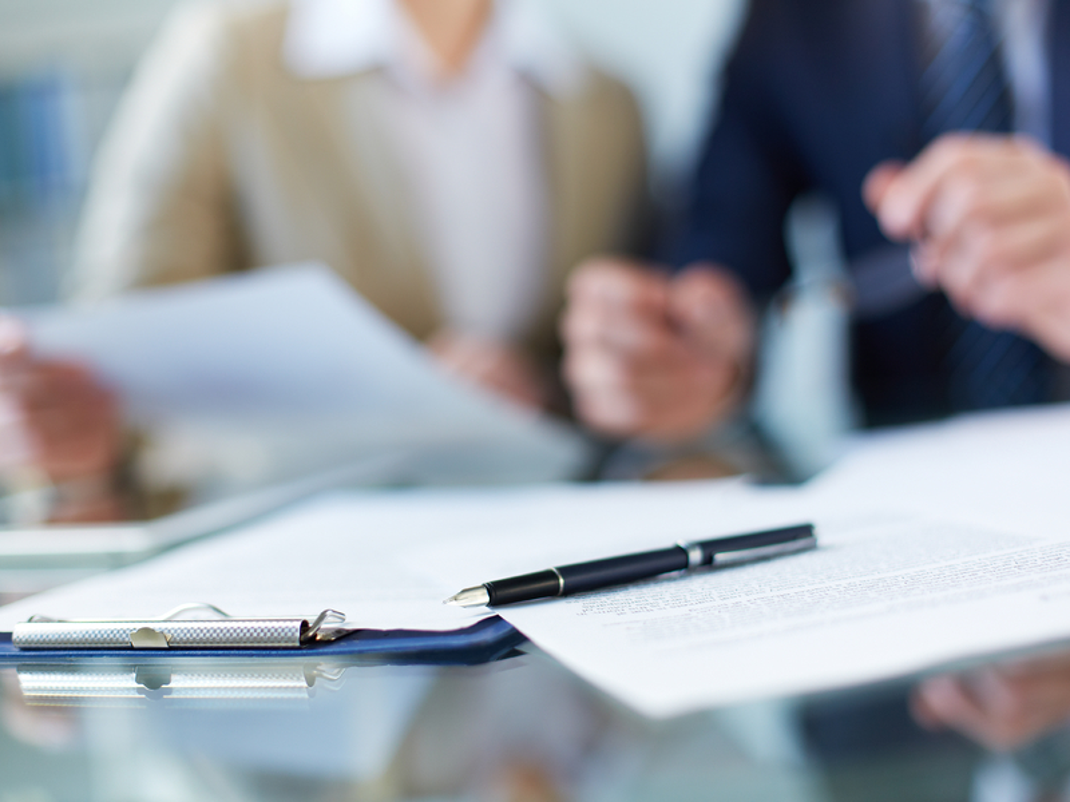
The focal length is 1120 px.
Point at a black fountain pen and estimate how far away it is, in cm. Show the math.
Position in the image: (641, 567)
Opposite edges: (446, 602), (812, 535)
Apparent size = √((812 - 446)² + (602 - 535)²) = 372 px
Actual size ≈ 11.5 cm
Distance = focal length × actual size / apparent size = 1120 × 11.5 / 372 = 34.6 cm
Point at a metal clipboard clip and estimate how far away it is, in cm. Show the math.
Position in the image: (179, 632)
Opposite edges: (11, 638), (351, 630)
Apparent size = √((351 - 11)² + (638 - 630)²) = 340 px
Actual size ≈ 9.8 cm
Distance = focal length × actual size / apparent size = 1120 × 9.8 / 340 = 32.3 cm
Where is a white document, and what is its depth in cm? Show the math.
Position in the image: (294, 381)
Opposite edges: (26, 313), (583, 449)
Apparent size = √((583 - 26)² + (449 - 313)²) = 573 px
Actual size ≈ 29.8 cm
Distance = focal length × actual size / apparent size = 1120 × 29.8 / 573 = 58.2 cm
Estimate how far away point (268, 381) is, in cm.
59.4
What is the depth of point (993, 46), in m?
0.792
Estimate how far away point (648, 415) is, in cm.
73.0
